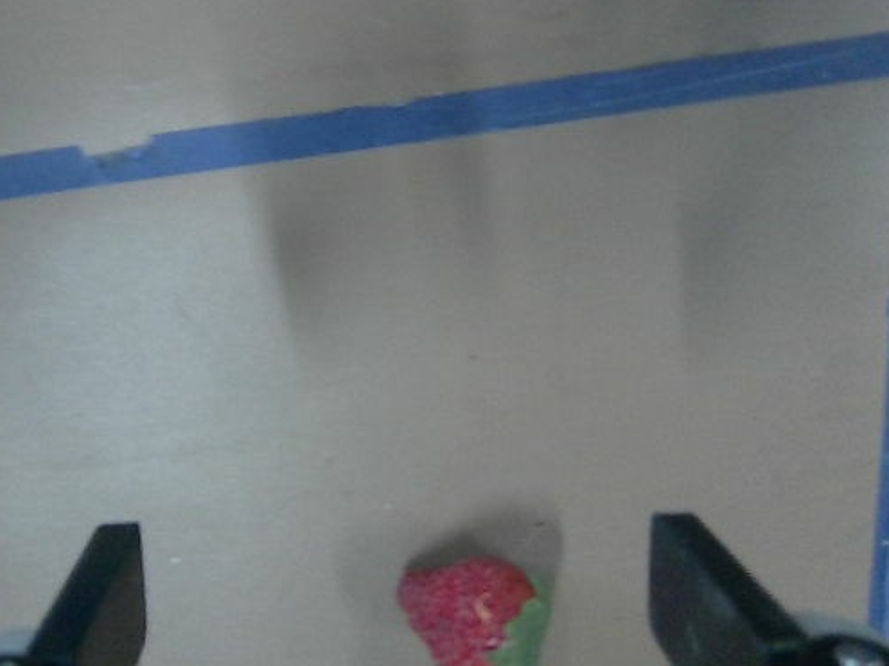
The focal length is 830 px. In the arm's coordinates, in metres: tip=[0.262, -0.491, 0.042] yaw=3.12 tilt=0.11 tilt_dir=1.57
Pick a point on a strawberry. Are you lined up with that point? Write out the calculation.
Strawberry: pixel (478, 613)
Spot straight below the gripper: (378, 433)
Offset right in the image: about 0.022 m
Offset up in the image: about -0.036 m
Image right, in the arm's axes = (cos(yaw), sin(yaw)) = (cos(3.12), sin(3.12)) = (-1.000, 0.022)
Image up, in the arm's axes = (-sin(yaw), cos(yaw)) = (-0.022, -1.000)
Move = offset right * image right + offset up * image up = 0.022 * (-1.000, 0.022) + (-0.036) * (-0.022, -1.000) = (-0.021, 0.036) m
Goal = tip + move = (0.262, -0.491) + (-0.021, 0.036) = (0.241, -0.455) m
Distance to move = sqrt((-0.021)^2 + 0.036^2) = 0.042 m
Lined up (within 0.02 m)? 0.042 >= 0.02, so no
